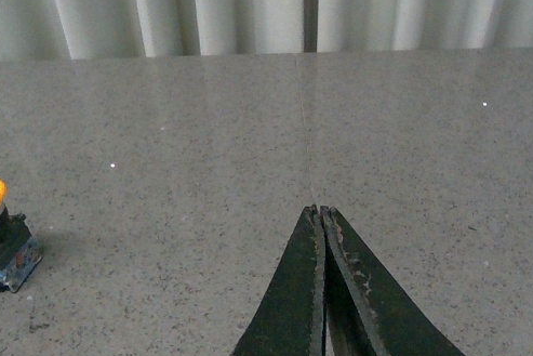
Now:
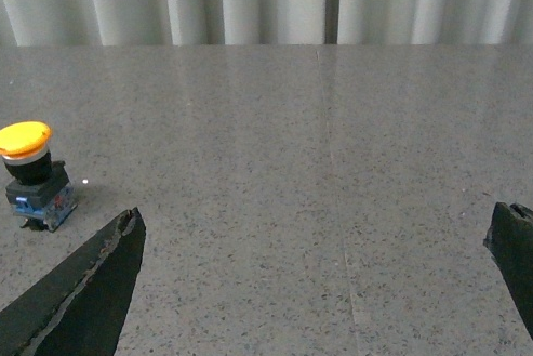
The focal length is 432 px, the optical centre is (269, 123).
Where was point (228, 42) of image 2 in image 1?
[204, 52]
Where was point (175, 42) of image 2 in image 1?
[148, 53]
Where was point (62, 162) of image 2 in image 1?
[22, 216]
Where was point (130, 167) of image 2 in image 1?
[99, 208]
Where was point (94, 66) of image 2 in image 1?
[62, 84]
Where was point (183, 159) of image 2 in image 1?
[156, 197]
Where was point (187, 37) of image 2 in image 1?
[160, 46]
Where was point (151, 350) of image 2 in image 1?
out of view
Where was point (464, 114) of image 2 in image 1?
[448, 132]
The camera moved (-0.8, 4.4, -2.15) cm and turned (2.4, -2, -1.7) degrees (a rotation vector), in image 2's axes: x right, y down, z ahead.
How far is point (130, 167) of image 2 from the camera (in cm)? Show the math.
Match in image 1: (99, 208)
Lens distortion: small
Corrected for the turn = (99, 208) rotated by (-2.4, 2, 1.7) degrees = (112, 221)
Shift in y = 221 − 167 = 54 px
Pixels from centre = 221 − 123 = 98 px
Depth = (focal length × move down − pixels from centre × move ahead) ÷ shift = (432 × 4.4 − 98 × (-2.15)) ÷ 54 = (1900.8 − (-210.7)) ÷ 54 = 2111.5 ÷ 54 = 39.1 cm
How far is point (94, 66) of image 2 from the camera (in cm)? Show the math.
Match in image 1: (62, 84)
Lens distortion: small
Corrected for the turn = (62, 84) rotated by (-2.4, 2, 1.7) degrees = (82, 97)
Shift in y = 97 − 66 = 31 px
Pixels from centre = 97 − 123 = -26 px
Depth = (focal length × move down − pixels from centre × move ahead) ÷ shift = (432 × 4.4 − (-26) × (-2.15)) ÷ 31 = (1900.8 − 55.9) ÷ 31 = 1844.9 ÷ 31 = 59.5 cm
